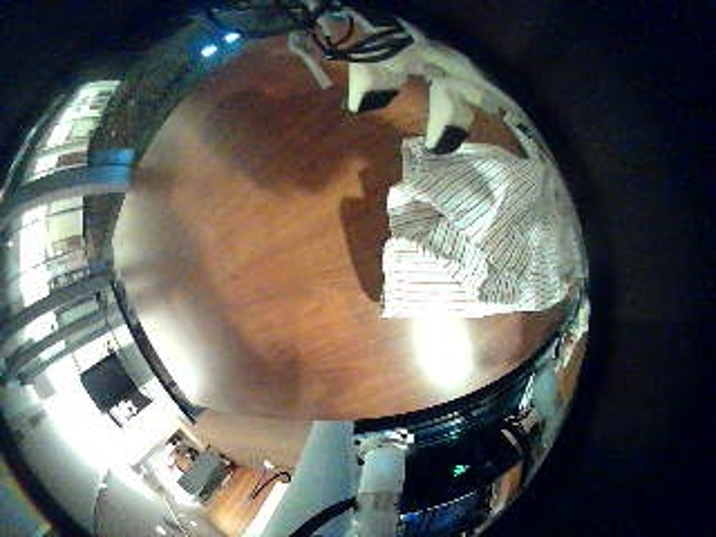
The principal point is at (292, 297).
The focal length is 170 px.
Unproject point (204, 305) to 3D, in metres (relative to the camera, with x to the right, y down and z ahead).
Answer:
(-0.137, 0.012, 0.247)

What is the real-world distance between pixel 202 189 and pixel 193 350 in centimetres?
29.8

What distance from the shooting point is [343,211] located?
5.35 inches

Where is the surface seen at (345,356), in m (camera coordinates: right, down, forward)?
(0.063, 0.068, 0.182)

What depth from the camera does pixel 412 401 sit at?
0.542 feet

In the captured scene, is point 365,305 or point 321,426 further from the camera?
point 321,426

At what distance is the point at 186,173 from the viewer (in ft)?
0.603

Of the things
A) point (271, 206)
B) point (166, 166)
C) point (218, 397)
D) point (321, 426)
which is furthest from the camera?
point (321, 426)

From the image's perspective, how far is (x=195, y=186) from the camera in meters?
0.185

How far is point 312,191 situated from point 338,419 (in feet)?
1.008

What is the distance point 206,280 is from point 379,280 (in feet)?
0.723

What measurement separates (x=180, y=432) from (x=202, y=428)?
9.995 ft

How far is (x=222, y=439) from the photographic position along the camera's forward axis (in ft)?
8.037

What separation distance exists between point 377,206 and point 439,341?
148 mm

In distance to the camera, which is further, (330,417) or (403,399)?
(330,417)

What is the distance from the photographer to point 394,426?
0.254 metres

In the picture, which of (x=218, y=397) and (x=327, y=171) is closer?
(x=327, y=171)

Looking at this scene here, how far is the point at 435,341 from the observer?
0.136m

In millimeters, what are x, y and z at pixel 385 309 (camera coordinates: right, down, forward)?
(70, 9, 114)

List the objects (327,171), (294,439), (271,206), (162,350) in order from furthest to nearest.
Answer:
1. (294,439)
2. (162,350)
3. (271,206)
4. (327,171)

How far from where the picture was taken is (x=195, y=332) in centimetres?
28.3

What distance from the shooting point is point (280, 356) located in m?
0.219

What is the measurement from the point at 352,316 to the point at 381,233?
0.084 metres
